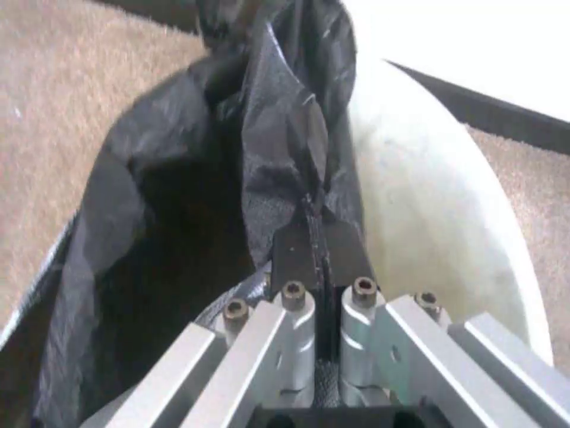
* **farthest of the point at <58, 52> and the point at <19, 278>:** point at <58, 52>
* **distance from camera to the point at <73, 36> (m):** 0.46
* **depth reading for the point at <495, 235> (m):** 0.18
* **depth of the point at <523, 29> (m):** 0.39
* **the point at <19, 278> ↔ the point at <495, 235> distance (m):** 0.53
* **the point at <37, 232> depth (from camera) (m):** 0.39
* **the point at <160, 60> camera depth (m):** 0.47
